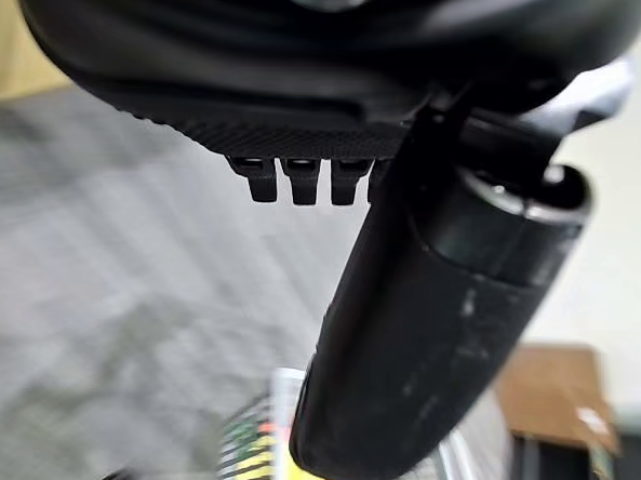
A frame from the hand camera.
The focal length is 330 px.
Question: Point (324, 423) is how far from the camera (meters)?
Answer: Around 0.083 m

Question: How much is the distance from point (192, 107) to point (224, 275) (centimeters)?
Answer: Around 86.4 cm

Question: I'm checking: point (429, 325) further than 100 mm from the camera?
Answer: No

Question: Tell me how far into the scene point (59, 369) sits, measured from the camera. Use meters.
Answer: Around 0.586 m

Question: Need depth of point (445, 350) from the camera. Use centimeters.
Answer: Around 6.1 cm

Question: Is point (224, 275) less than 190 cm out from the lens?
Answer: Yes

